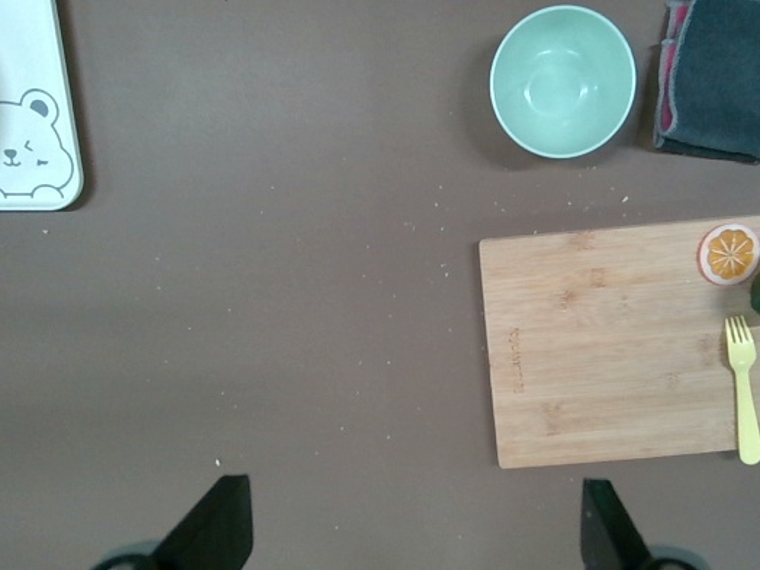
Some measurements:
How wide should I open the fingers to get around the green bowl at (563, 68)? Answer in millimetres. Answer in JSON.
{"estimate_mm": 118}
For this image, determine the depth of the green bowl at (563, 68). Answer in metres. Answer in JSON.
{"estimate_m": 0.491}
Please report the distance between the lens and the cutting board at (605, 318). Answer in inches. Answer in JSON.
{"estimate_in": 21.3}
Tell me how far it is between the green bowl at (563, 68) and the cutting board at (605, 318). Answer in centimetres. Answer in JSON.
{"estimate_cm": 23.2}
